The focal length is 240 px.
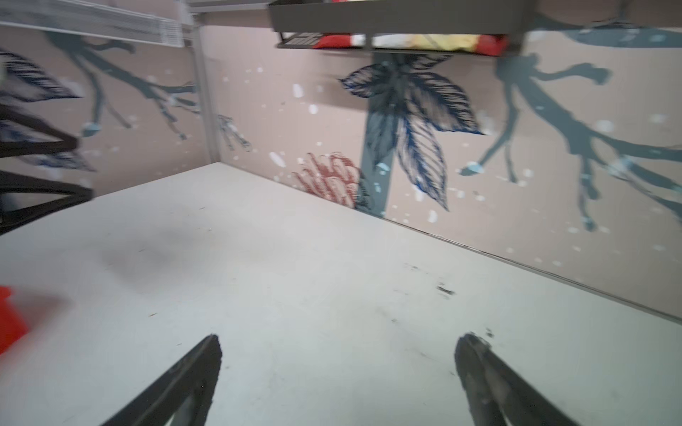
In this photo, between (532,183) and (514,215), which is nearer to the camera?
(532,183)

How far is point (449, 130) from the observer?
0.49 meters

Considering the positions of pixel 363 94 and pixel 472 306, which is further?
pixel 363 94

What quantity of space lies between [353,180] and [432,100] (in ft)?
0.82

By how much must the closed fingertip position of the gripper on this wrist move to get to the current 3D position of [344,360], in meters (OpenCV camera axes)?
(0.006, 0.121, 0.195)

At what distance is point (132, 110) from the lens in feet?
2.08

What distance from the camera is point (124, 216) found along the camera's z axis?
512 mm

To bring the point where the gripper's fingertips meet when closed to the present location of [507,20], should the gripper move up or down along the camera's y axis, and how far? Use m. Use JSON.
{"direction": "up", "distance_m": 0.250}

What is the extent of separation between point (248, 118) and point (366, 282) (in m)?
0.61

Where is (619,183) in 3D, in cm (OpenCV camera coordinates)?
(45.3, -4.0, 38.6)

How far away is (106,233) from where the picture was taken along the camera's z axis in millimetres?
456

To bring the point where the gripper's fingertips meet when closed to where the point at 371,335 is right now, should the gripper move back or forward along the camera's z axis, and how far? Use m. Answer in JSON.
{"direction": "forward", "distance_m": 0.225}

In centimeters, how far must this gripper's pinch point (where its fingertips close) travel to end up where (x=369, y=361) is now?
23.5

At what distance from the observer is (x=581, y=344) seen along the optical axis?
12.99 inches

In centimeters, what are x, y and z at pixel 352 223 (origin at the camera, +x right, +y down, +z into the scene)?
(3.0, 2.9, 55.3)

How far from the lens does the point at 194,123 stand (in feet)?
2.56

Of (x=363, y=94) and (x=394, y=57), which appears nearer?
(x=394, y=57)

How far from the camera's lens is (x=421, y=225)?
580mm

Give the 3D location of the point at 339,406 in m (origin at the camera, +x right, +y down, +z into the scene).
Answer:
(-0.001, 0.193, 0.249)

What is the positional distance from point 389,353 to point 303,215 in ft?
1.12

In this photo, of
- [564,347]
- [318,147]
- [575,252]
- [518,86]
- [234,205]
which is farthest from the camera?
[318,147]

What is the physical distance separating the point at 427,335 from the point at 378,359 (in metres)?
0.08

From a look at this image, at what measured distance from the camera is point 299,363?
0.28 metres

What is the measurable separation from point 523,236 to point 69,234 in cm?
87.7

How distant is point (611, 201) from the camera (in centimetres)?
39.8

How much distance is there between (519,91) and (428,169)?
0.20 meters

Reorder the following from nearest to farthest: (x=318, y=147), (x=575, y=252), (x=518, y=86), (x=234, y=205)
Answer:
(x=518, y=86)
(x=575, y=252)
(x=234, y=205)
(x=318, y=147)
